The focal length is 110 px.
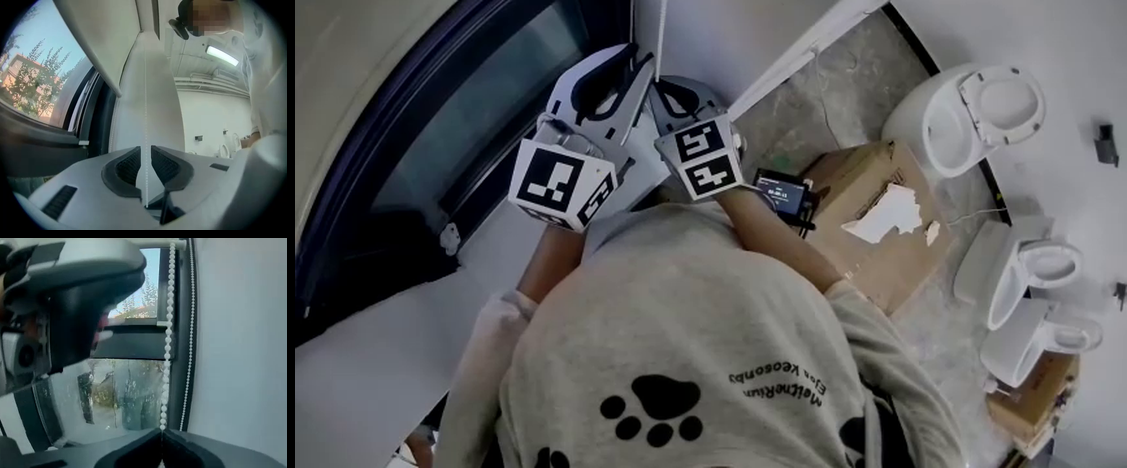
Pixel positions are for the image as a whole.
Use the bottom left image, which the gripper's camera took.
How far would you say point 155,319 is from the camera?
24.8cm

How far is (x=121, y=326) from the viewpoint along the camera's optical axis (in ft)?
0.867

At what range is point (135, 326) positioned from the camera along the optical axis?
260mm

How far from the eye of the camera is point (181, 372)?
7.65 inches

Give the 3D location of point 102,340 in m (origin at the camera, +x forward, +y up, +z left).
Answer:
(0.285, 0.034, 0.104)

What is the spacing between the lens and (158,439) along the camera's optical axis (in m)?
0.079

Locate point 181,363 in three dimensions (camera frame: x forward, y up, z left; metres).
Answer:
(0.194, -0.018, -0.069)

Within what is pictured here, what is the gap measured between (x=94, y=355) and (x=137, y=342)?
125 mm

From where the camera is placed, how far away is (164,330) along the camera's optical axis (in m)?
0.259

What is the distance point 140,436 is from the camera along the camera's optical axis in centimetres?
7.6

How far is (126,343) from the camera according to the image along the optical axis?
0.894 ft

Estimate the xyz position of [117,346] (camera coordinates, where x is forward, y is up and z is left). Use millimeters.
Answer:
(277, 18, 64)

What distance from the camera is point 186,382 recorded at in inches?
7.50
